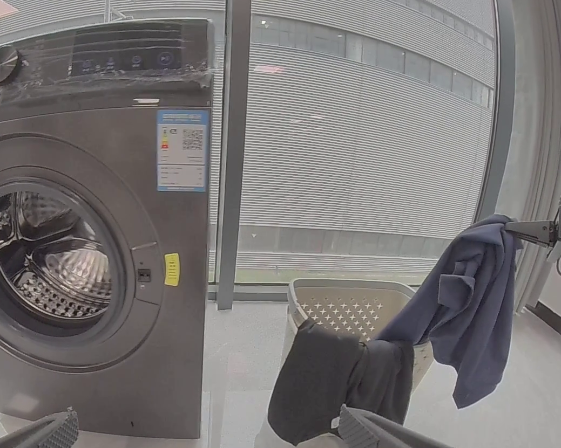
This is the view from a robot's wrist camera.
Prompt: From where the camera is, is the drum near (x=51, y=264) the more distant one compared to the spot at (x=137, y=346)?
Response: Yes

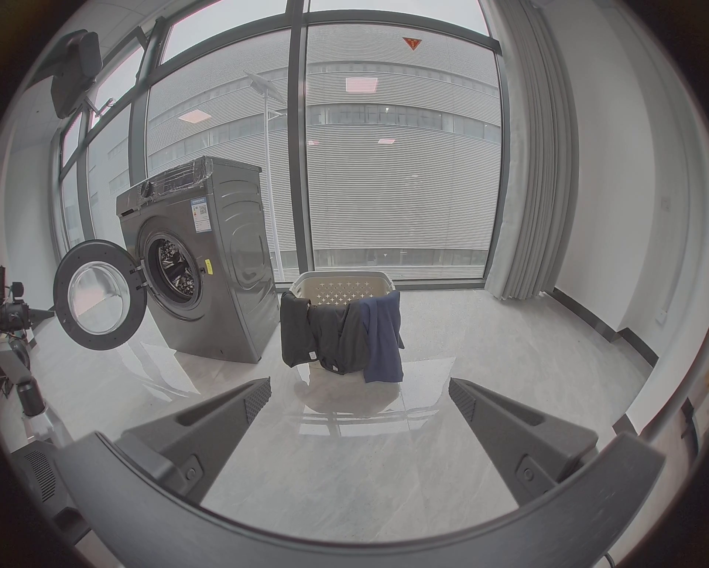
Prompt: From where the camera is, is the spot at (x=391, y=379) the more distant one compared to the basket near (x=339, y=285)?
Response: No

